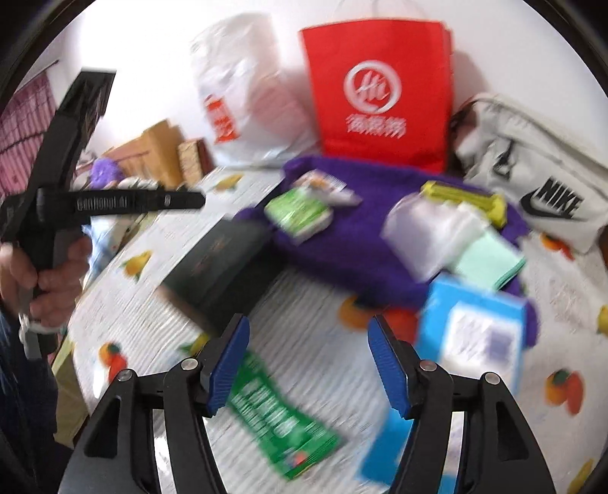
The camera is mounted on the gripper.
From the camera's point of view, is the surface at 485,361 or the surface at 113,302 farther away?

surface at 113,302

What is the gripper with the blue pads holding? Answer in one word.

Nothing

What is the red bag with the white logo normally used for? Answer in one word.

Carrying

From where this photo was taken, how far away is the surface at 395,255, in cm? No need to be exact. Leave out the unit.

25

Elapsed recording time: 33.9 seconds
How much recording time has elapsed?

The elapsed recording time is 33.9 seconds.

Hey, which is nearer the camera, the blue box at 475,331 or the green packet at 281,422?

blue box

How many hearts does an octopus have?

An octopus has three hearts.

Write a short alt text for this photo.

A gripper with blue-tipped fingers faces a table of packets, boxes and bags, while a hand at the left holds another black device.

